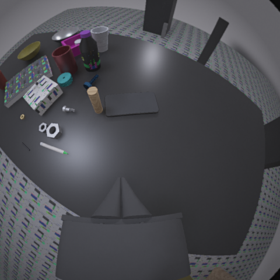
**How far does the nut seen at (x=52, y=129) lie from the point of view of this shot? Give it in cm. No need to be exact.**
approximately 29 cm

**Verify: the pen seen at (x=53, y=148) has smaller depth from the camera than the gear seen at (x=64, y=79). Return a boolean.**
true

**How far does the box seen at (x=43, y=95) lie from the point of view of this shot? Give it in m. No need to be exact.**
approximately 0.28 m

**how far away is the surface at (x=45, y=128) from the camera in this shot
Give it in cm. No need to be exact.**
approximately 28 cm

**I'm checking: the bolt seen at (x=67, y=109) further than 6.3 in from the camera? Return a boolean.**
true

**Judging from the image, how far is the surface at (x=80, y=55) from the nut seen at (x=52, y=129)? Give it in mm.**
approximately 337 mm

